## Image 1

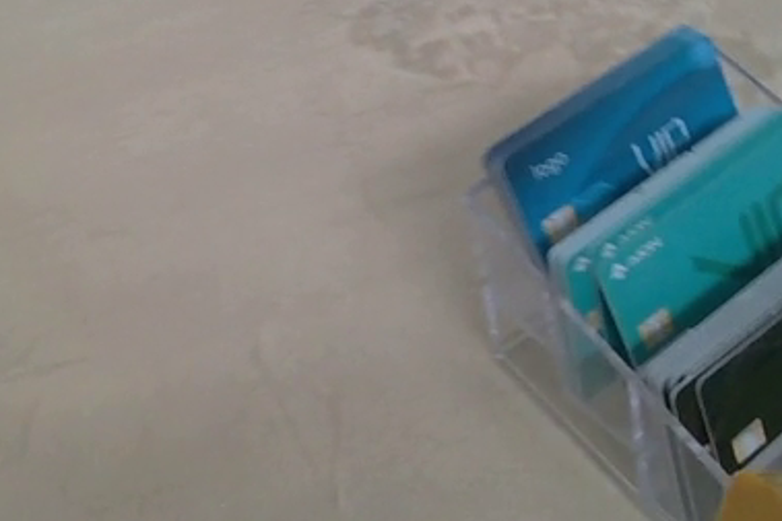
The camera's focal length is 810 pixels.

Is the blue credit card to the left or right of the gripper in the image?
right
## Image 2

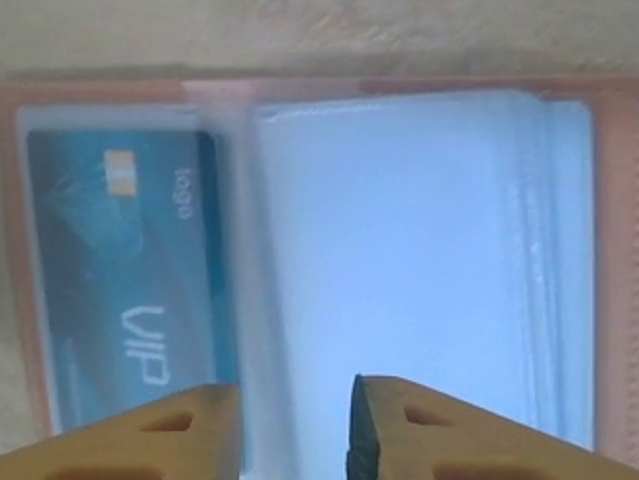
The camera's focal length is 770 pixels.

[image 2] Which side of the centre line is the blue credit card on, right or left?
left
